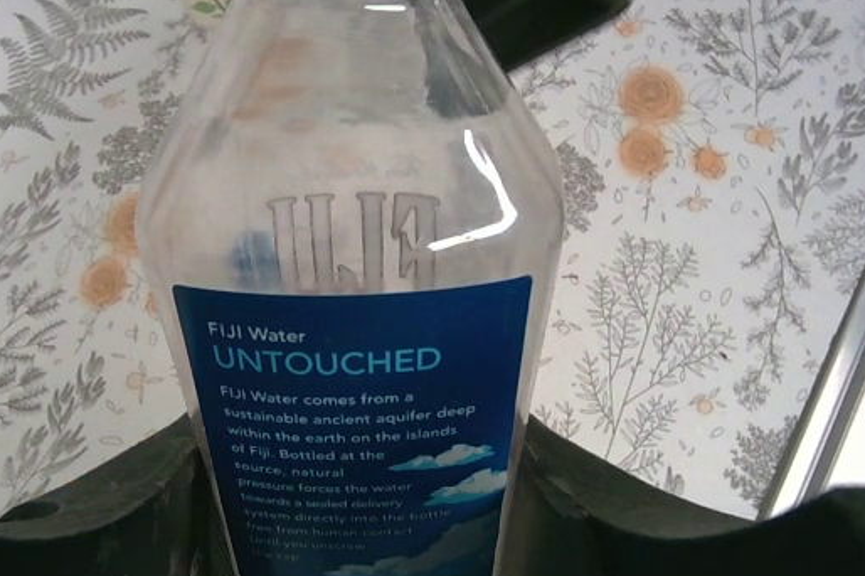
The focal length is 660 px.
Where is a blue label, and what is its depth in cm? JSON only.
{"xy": [360, 413], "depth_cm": 7.9}
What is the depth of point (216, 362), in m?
0.08
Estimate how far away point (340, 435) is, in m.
0.08
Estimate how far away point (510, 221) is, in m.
0.07
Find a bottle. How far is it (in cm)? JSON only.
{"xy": [350, 229], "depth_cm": 7.1}
